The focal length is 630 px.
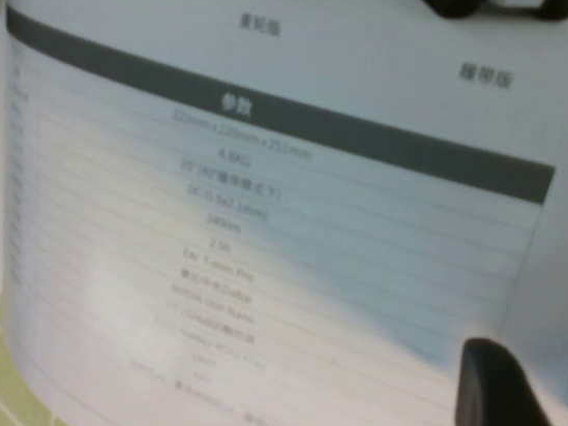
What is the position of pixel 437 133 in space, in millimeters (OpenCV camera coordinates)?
(28, -15, 116)

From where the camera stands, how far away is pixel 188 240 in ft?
0.501

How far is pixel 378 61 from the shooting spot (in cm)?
11.8

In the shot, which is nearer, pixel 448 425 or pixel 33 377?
pixel 448 425

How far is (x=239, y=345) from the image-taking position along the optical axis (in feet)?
0.500

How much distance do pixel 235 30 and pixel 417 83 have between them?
0.040m

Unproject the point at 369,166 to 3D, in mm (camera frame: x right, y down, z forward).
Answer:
(17, -9, 124)

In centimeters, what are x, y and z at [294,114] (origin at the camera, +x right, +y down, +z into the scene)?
(0.2, -2.0, 13.0)

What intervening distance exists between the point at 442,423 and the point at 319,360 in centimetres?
2.9

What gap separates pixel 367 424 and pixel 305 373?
0.058 feet

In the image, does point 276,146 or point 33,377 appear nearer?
point 276,146

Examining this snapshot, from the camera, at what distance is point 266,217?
0.455 feet

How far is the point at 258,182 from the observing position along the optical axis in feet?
0.454

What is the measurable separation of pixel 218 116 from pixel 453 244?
0.058 meters

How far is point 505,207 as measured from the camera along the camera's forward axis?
4.47 inches

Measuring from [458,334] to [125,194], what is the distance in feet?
0.289

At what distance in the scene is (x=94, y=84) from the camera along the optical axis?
0.515 ft

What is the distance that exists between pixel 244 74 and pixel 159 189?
0.039m

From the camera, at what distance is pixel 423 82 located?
115 millimetres

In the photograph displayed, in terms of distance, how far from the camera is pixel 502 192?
113 millimetres
